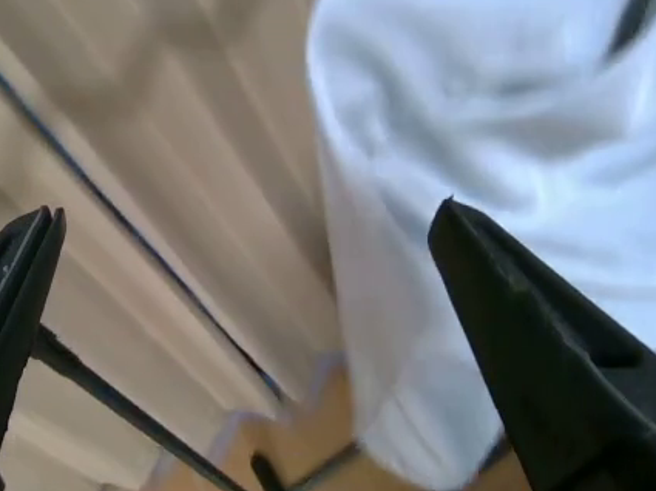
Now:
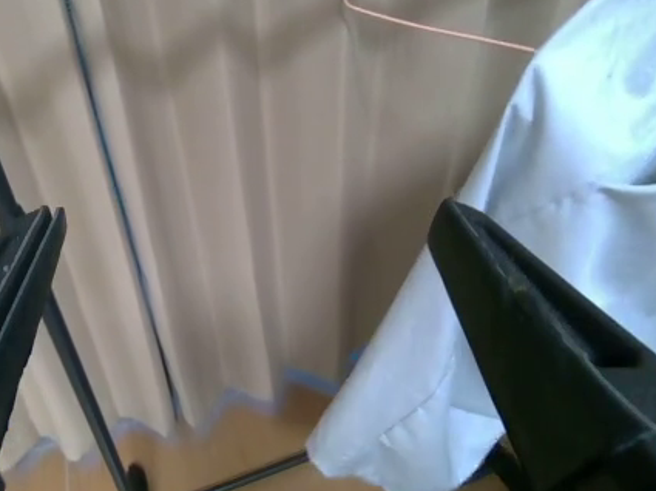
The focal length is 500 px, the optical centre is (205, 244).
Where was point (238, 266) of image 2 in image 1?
[280, 245]
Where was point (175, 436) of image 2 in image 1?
[284, 415]
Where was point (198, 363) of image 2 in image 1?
[279, 345]
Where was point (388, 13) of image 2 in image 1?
out of view
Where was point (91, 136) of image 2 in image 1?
[84, 184]
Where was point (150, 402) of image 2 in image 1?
[248, 391]
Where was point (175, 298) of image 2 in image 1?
[230, 297]
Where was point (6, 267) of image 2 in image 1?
on the gripper
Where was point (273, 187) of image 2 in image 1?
[284, 158]
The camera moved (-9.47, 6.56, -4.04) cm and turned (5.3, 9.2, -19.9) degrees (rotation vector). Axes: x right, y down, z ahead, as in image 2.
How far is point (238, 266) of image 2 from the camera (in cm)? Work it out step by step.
In image 1: (280, 245)
Lens distortion: small
Without the rotation = (280, 245) rotated by (-5.3, -9.2, 19.9) degrees = (188, 302)
Disparity in x = 188 − 238 = -50 px
Pixels from centre = 188 − 205 = -17 px
Depth = (focal length × move right − pixels from centre × move ahead) ÷ disparity = (500 × (-9.47) − (-17) × (-4.04)) ÷ (-50) = (-4735 − 68.68) ÷ (-50) = -4803.68 ÷ (-50) = 96.1 cm
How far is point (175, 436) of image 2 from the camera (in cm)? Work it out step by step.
In image 1: (284, 415)
Lens distortion: small
Without the rotation = (284, 415) rotated by (-5.3, -9.2, 19.9) degrees = (133, 471)
Disparity in x = 133 − 175 = -42 px
Pixels from centre = 133 − 205 = -72 px
Depth = (focal length × move right − pixels from centre × move ahead) ÷ disparity = (500 × (-9.47) − (-72) × (-4.04)) ÷ (-42) = (-4735 − 290.88) ÷ (-42) = -5025.88 ÷ (-42) = 119.7 cm
